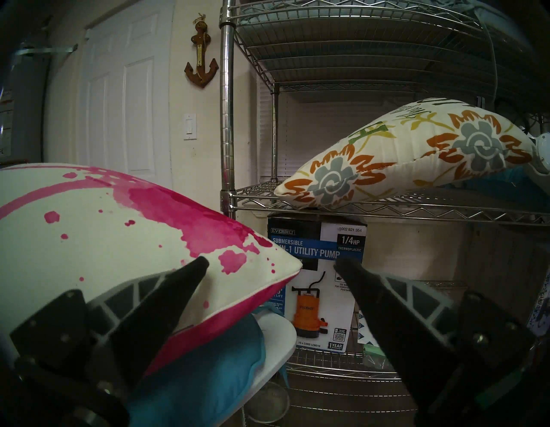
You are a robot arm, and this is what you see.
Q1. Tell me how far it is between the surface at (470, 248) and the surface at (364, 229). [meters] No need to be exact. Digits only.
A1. 0.74

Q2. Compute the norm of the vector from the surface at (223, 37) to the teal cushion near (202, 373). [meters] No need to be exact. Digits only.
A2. 0.50

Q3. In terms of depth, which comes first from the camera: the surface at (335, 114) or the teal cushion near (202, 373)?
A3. teal cushion near (202, 373)

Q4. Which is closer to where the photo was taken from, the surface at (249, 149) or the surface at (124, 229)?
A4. surface at (124, 229)

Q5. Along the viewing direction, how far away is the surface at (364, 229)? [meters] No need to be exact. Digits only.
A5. 0.40

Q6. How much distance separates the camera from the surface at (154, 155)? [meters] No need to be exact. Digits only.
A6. 1.02

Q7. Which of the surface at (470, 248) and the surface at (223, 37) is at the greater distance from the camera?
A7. surface at (470, 248)

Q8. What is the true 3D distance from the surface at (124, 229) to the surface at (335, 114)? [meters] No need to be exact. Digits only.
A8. 0.94

